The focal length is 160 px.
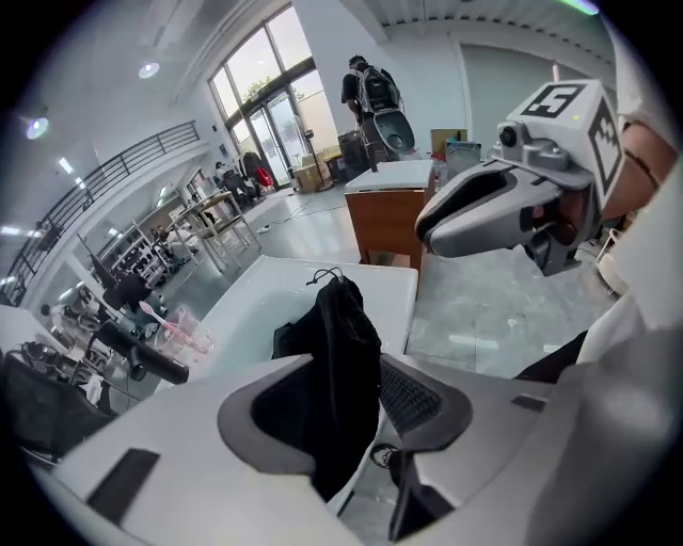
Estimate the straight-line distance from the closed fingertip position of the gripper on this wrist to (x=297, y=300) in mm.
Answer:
211

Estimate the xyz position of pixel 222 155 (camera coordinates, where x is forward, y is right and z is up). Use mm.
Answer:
(3239, -3391, 3387)

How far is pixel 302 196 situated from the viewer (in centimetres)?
282.1

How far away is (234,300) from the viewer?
0.326 meters

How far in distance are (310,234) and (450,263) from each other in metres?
1.336

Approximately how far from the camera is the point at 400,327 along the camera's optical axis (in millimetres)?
193

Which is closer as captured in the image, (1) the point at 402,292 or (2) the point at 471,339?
(1) the point at 402,292

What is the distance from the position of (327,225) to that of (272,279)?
1.464 meters

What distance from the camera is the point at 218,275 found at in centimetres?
152.0

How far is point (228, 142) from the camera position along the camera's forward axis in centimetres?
310.1

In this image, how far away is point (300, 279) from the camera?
1.046 feet

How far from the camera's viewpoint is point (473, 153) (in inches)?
59.49

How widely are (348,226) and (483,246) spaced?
5.152 ft

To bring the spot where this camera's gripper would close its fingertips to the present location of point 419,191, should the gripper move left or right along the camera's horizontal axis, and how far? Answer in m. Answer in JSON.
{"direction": "right", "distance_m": 0.310}

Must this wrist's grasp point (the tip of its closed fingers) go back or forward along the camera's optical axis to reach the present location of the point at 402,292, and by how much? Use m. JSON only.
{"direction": "forward", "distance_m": 0.119}

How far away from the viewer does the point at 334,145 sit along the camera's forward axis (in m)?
2.679

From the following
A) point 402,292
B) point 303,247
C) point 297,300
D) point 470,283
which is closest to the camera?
point 402,292

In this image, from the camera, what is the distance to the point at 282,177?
3.642m

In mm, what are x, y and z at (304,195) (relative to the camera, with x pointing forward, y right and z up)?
(2811, -740, 1516)

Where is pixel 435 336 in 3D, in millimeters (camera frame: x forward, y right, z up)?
(756, 483, -319)

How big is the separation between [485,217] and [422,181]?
706mm

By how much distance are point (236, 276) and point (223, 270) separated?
14.30 inches

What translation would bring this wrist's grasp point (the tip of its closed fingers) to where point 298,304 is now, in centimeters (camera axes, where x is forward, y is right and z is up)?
(19.2, -9.6, -0.1)

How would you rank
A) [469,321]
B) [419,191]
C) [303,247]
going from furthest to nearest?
[303,247], [469,321], [419,191]

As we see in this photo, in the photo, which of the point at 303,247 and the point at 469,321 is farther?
the point at 303,247

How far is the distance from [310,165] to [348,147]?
932 millimetres

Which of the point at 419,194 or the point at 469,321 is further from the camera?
the point at 469,321
